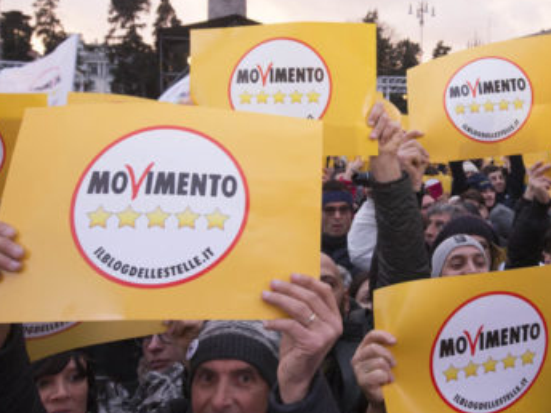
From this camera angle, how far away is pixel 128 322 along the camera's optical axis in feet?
8.35

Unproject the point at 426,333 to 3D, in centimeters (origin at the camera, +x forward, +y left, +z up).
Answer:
(196, -47, -40)

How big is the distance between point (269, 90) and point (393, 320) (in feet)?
4.68

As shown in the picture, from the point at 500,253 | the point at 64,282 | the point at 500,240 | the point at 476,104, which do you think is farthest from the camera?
the point at 500,240

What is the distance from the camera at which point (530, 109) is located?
3234mm

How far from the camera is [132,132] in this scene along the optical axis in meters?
1.76

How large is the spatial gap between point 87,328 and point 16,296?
2.80 feet

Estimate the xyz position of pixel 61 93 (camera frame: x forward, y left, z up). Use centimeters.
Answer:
(587, 181, 99)

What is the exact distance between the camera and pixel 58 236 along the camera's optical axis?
171 centimetres

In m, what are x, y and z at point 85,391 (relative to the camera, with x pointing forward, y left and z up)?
(2.81, 0.74, -0.74)

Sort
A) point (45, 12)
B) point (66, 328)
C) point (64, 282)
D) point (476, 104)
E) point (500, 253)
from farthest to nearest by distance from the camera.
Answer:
1. point (45, 12)
2. point (500, 253)
3. point (476, 104)
4. point (66, 328)
5. point (64, 282)

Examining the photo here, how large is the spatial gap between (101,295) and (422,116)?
89.3 inches

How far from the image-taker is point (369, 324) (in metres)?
3.47

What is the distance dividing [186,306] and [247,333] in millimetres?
713

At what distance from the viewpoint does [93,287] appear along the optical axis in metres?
1.68

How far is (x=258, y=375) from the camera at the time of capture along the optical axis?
2.29m

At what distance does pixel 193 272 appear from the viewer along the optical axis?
1.70 metres

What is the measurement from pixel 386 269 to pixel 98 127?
5.12 ft

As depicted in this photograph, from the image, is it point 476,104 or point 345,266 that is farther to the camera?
point 345,266

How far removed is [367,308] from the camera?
3.71 meters

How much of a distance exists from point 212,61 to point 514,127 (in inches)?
63.0

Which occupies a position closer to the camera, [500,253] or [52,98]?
[500,253]
